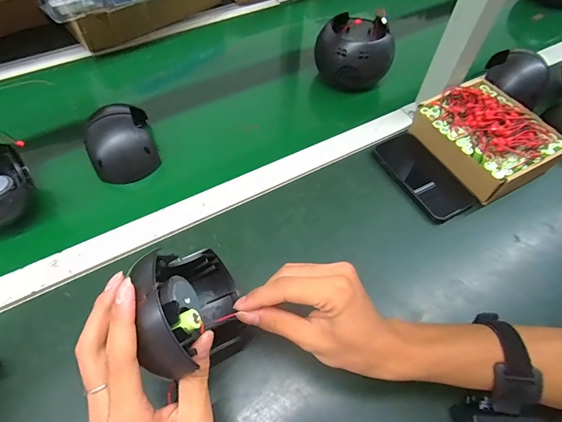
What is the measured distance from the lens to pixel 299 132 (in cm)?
103.7

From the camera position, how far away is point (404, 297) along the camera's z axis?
400 millimetres

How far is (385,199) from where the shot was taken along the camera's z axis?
47.9 centimetres

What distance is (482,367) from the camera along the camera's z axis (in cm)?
29.8

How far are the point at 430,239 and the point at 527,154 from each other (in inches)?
6.60

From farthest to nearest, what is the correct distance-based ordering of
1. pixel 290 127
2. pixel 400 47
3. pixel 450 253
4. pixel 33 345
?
pixel 400 47 > pixel 290 127 > pixel 450 253 > pixel 33 345

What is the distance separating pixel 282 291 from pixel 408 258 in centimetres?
22.4

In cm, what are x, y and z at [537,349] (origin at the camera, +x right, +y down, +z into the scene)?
(22.2, 12.0, 30.1)

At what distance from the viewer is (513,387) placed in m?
0.293

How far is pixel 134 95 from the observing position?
0.780 m

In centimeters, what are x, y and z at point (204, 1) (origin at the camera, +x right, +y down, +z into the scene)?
(-16.4, -45.2, 73.4)

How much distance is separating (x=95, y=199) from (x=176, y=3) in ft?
1.653

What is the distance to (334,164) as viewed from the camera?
499mm

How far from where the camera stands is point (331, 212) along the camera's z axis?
46.2cm

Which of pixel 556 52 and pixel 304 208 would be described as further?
pixel 556 52

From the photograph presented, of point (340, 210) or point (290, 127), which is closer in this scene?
point (340, 210)

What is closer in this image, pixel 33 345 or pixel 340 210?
pixel 33 345

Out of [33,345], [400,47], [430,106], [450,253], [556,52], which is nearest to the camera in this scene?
[33,345]

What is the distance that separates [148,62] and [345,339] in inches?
29.15

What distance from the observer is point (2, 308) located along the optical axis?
38.1 centimetres

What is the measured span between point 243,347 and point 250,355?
0.035 ft

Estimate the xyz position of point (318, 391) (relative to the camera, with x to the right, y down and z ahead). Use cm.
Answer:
(3.8, 18.2, 34.6)

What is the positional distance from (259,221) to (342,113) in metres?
0.335
